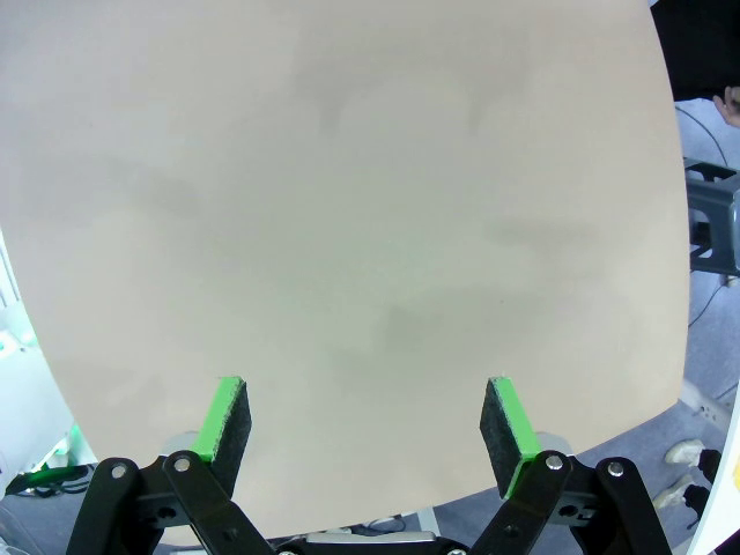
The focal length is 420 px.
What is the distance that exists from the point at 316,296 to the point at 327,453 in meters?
0.138

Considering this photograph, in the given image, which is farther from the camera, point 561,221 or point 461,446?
point 461,446

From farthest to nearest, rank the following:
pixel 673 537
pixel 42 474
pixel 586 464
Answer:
pixel 673 537
pixel 586 464
pixel 42 474

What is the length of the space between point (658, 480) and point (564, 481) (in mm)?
2283

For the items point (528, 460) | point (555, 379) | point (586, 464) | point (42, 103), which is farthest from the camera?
point (586, 464)

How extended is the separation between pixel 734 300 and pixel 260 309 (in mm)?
2059

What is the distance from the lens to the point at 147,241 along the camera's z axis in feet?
0.889

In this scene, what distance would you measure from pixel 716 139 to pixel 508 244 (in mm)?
1638

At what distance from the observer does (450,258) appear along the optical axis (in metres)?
0.298

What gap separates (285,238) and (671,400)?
42.8 cm

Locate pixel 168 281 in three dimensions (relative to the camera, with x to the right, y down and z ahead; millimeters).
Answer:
(-149, -4, 280)

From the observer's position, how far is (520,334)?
321 millimetres

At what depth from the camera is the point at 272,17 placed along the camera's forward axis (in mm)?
240

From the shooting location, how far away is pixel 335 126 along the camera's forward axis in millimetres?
266

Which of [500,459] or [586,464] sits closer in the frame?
[500,459]

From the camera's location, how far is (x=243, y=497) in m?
0.336

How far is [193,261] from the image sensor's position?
0.915 ft

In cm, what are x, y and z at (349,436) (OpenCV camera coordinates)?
(-1.9, 12.3, 32.9)

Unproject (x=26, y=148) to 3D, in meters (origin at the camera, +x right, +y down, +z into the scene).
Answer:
(-0.277, -0.110, 0.237)

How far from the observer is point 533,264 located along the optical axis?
306mm

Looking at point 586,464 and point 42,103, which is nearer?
point 42,103

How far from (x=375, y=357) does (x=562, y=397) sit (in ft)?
0.586

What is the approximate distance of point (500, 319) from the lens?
31.5cm
